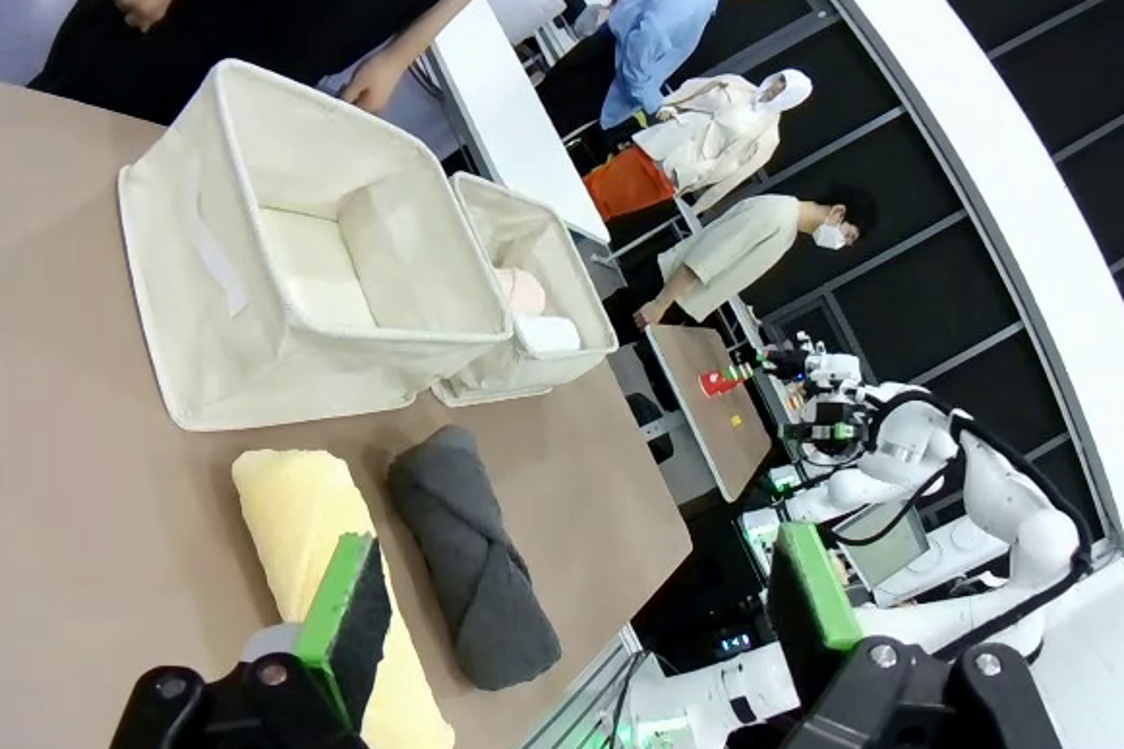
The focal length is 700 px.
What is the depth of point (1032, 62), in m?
3.312
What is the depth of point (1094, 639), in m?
2.937
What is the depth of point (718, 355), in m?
2.675
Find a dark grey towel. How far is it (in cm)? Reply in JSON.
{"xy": [465, 554], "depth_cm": 52.2}
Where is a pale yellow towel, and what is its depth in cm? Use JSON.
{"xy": [291, 525], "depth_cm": 39.3}
